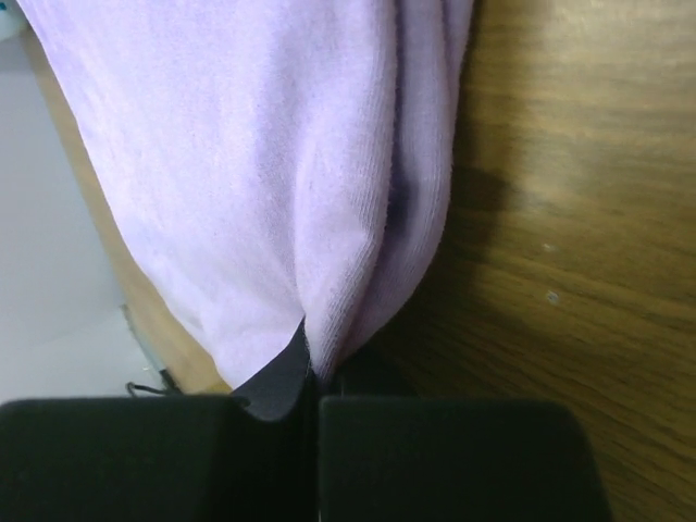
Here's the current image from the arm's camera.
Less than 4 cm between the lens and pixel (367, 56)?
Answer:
no
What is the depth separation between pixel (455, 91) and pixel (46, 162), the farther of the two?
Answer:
50.0 cm
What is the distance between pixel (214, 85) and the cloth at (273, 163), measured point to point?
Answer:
3.4 cm
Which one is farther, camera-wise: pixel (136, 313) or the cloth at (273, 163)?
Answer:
pixel (136, 313)
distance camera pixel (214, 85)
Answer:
12.6 cm
